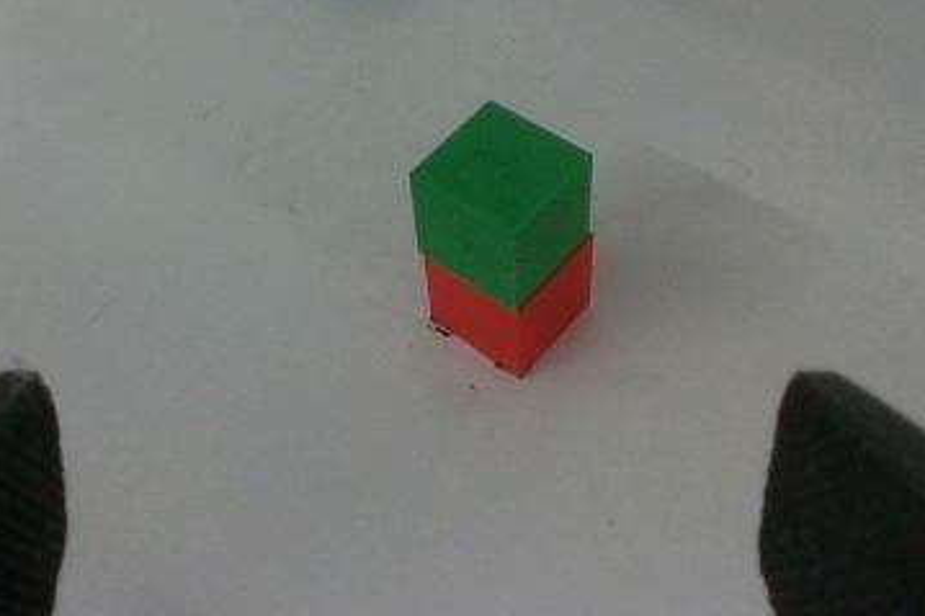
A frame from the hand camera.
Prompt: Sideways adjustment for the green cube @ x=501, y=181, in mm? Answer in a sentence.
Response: The lateral shift required before the jaws line up with the green cube @ x=501, y=181 is 50 millimetres to the right.

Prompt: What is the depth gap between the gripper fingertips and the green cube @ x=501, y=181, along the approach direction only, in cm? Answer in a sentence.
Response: Moving straight along its axis, the tool tip reaches the level of the green cube @ x=501, y=181 after 30.6 centimetres.

